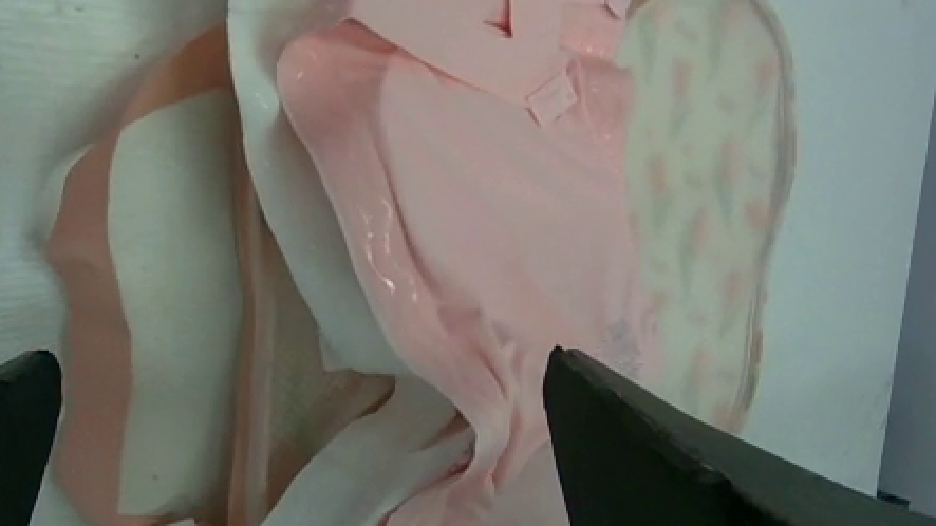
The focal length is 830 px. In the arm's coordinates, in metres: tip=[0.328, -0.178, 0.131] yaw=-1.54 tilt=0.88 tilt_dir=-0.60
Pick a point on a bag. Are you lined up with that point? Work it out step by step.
Bag: at (472, 212)
Going straight down, the gripper lands at: (93, 246)
Error right in the image ≈ 0.104 m
Error up in the image ≈ 0.008 m
Image right, in the arm's axes = (cos(yaw), sin(yaw)) = (cos(-1.54), sin(-1.54)) = (0.031, -1.000)
Image up, in the arm's axes = (-sin(yaw), cos(yaw)) = (1.000, 0.031)
Move = error right × image right + error up × image up = 0.104 × (0.031, -1.000) + 0.008 × (1.000, 0.031) = (0.011, -0.104) m
Target = tip + move = (0.328, -0.178) + (0.011, -0.104) = (0.339, -0.282) m
Length of the move = √(0.011² + (-0.104)²) = 0.105 m
Lined up (within 0.02 m)? 0.105 ≥ 0.02, so no
